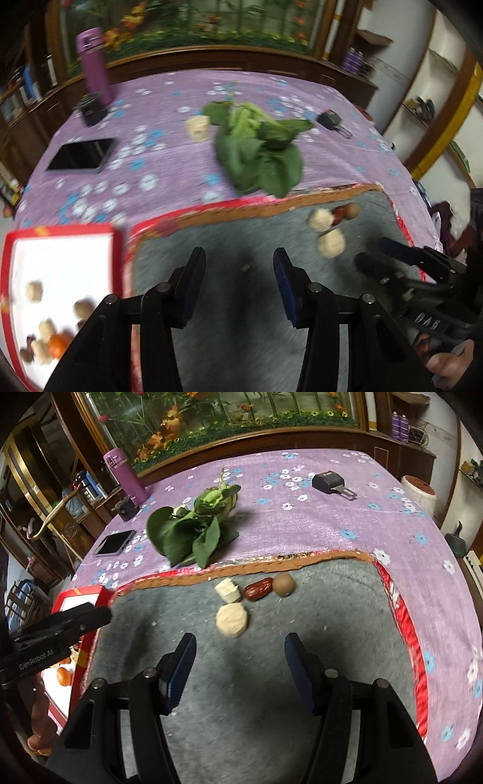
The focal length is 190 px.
The grey mat at (242, 331) lies at roughly 14 cm from the camera.
The pale chunk at (198, 128) is at a depth of 25 cm.
As the crow flies, the grey mat at (242, 331) to the white red-rimmed tray at (117, 257) is 14 cm.
The white red-rimmed tray at (117, 257) sits 15 cm from the camera.
Pixel (334, 179) lies at roughly 25 cm from the camera.
Of pixel (175, 109) and pixel (239, 60), the one sitting further away is pixel (239, 60).
The distance from the pale chunk at (198, 128) to pixel (175, 109) is 13 cm.
The estimated depth of pixel (233, 170) from the camera is 19 cm.
